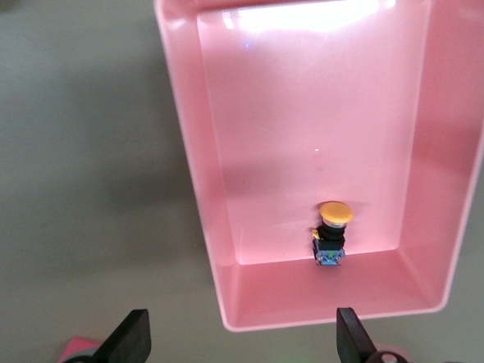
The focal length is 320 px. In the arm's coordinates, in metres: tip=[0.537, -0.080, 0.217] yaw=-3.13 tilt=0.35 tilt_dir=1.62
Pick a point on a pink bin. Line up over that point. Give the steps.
Pink bin: at (358, 102)
Where the gripper would land: (249, 161)
Error right in the image ≈ 0.117 m
Error up in the image ≈ 0.064 m
Image right, in the arm's axes = (cos(yaw), sin(yaw)) = (cos(-3.13), sin(-3.13)) = (-1.000, -0.012)
Image up, in the arm's axes = (-sin(yaw), cos(yaw)) = (0.012, -1.000)
Move = error right × image right + error up × image up = 0.117 × (-1.000, -0.012) + 0.064 × (0.012, -1.000) = (-0.116, -0.065) m
Target = tip + move = (0.537, -0.080) + (-0.116, -0.065) = (0.421, -0.145) m
Distance to move = √((-0.116)² + (-0.065)²) = 0.133 m
Lined up before the move (within 0.02 m)? 0.133 ≥ 0.02, so no
